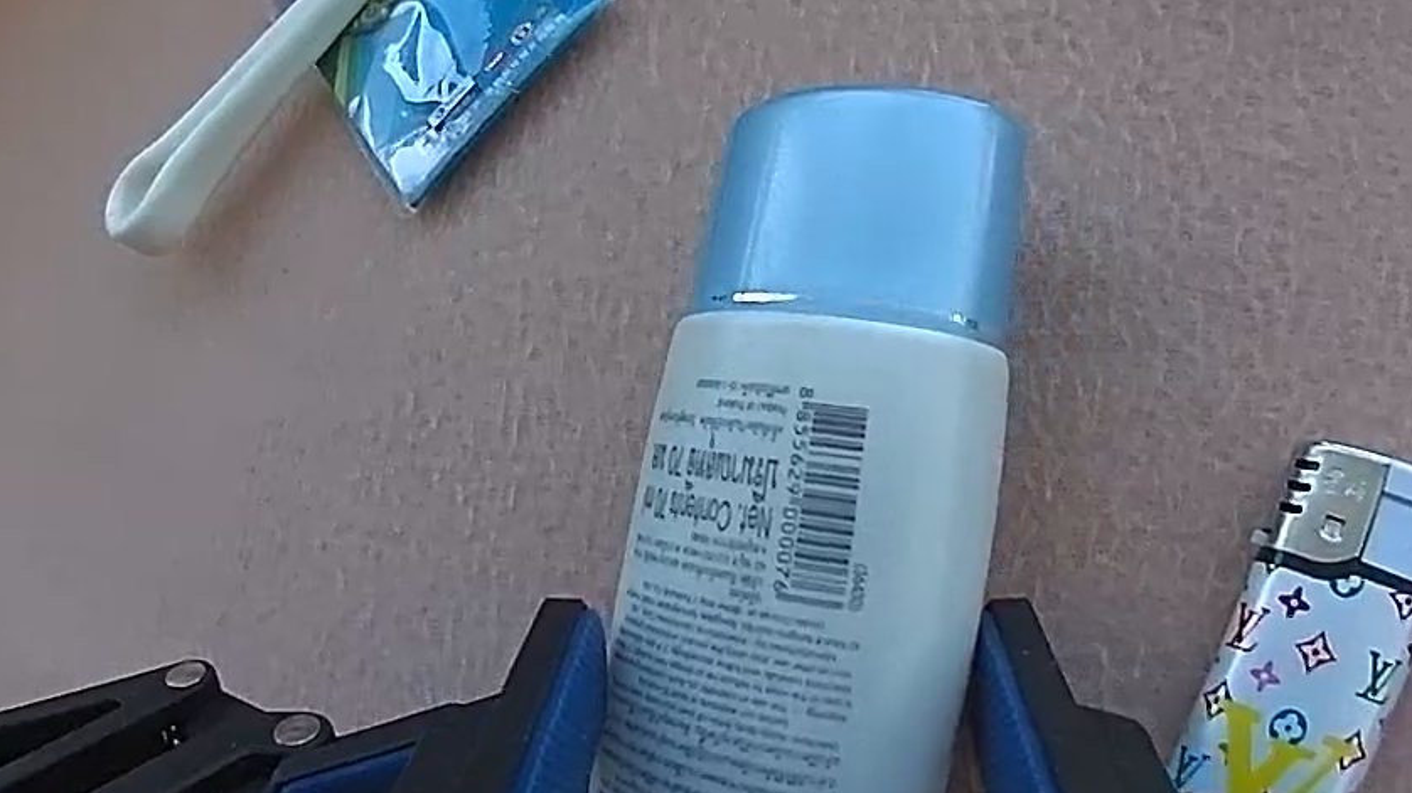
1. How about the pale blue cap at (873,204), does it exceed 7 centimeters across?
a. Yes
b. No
b
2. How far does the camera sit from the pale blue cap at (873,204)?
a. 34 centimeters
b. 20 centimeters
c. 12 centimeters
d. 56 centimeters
c
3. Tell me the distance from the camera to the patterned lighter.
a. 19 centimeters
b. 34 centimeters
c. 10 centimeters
c
